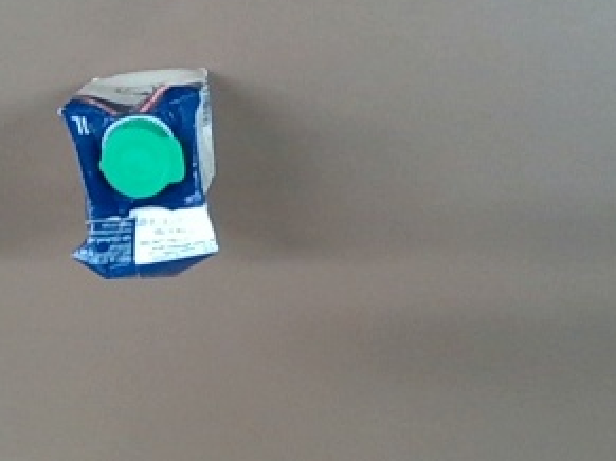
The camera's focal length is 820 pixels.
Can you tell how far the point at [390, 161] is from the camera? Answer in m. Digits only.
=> 0.55
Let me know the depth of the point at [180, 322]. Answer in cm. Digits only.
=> 56
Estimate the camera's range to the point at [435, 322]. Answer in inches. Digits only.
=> 23
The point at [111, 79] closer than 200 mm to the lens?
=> no
